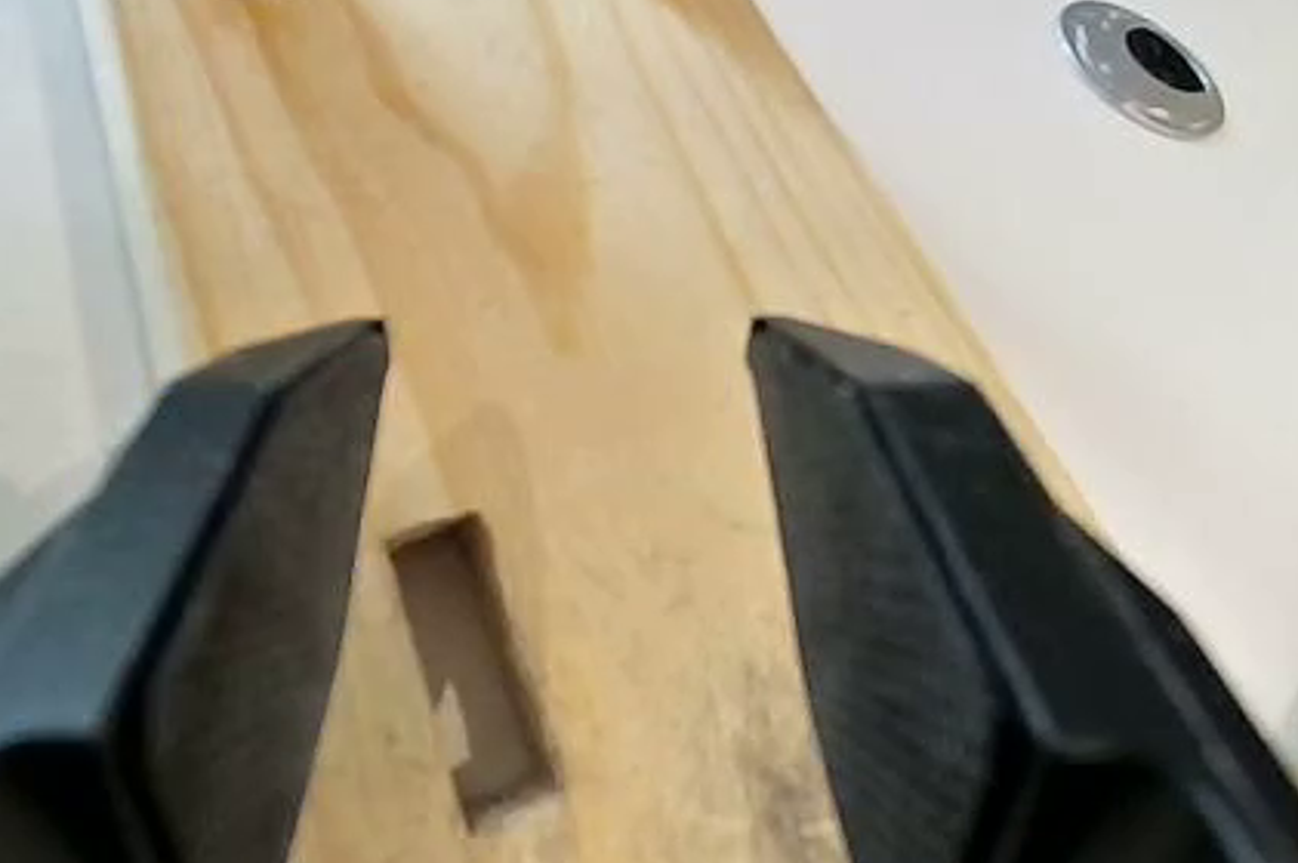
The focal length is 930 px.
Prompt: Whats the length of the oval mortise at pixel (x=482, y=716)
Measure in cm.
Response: approximately 3.6 centimeters

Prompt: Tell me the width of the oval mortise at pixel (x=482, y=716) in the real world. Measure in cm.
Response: approximately 1.2 centimeters

